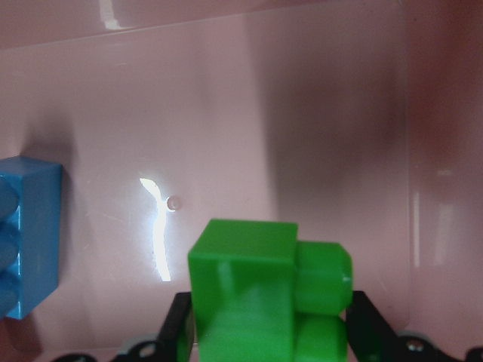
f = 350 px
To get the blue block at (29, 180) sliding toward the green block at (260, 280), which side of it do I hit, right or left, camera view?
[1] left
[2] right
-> 1
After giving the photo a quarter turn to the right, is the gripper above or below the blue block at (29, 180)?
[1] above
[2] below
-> 2
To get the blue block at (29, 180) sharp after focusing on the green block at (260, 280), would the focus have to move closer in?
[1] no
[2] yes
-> 1
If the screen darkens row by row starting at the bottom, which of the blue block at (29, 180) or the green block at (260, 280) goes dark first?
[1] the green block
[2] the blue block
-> 1
